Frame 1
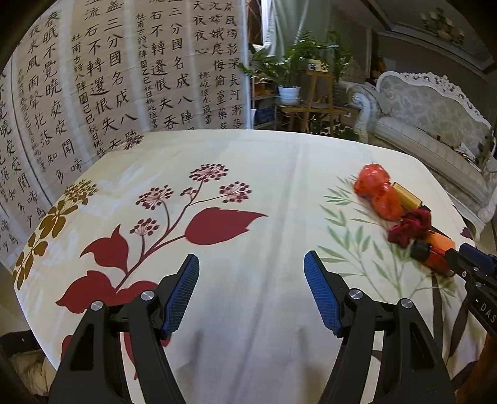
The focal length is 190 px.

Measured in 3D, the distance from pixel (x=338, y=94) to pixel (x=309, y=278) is 59.1 inches.
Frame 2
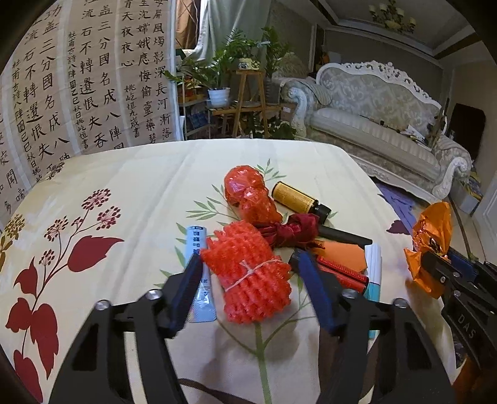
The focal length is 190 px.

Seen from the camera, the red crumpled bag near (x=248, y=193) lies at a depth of 7.1 inches.
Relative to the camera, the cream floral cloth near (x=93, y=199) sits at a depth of 8.7 inches.
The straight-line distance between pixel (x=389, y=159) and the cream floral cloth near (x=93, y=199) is 69.6 inches.
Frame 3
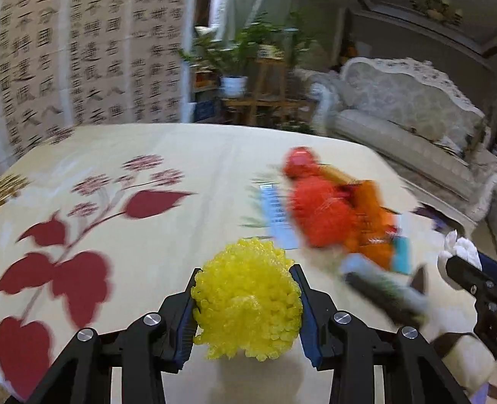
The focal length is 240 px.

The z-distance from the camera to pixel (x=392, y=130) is 56.1 inches.
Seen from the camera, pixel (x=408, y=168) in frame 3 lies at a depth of 56.0 inches.
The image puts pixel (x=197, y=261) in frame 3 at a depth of 7.6 inches.
